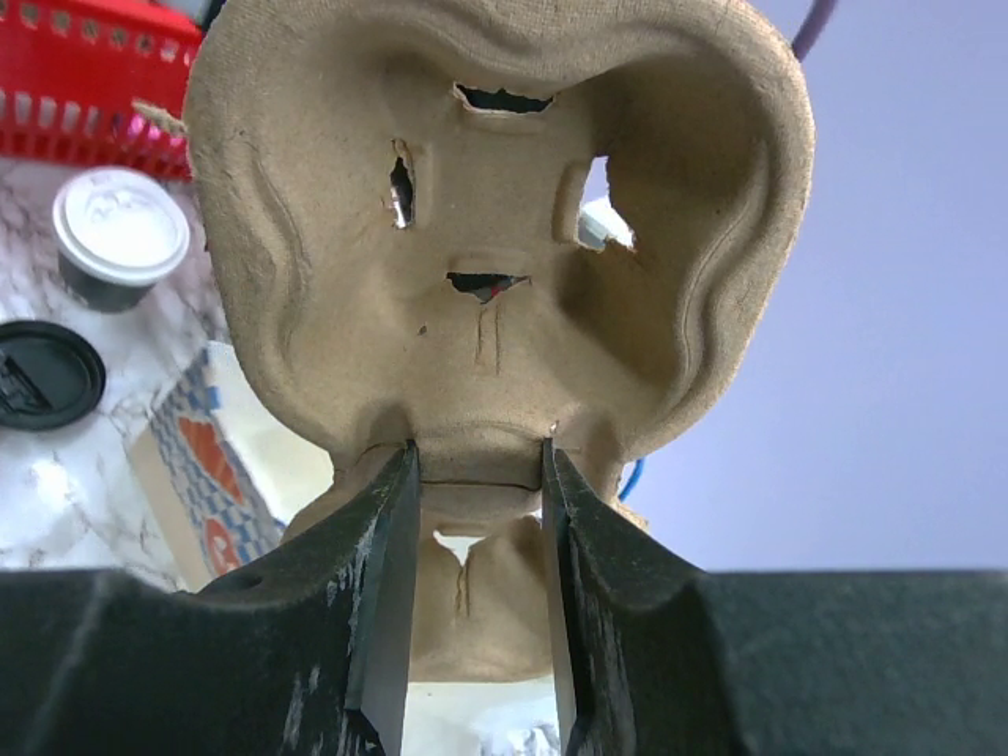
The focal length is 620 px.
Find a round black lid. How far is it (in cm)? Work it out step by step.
Location: (51, 369)
Opposite edges: (52, 323), (52, 429)
Apparent size = 429 - 323 = 106 px
Real size ~ 8.5 cm
Depth = focal length * real size / apparent size = 620 * 8.5 / 106 = 49.7 cm
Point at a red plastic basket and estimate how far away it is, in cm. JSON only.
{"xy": [79, 59], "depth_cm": 42.2}
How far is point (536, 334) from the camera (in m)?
0.155
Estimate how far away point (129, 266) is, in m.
0.447
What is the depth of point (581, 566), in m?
0.081
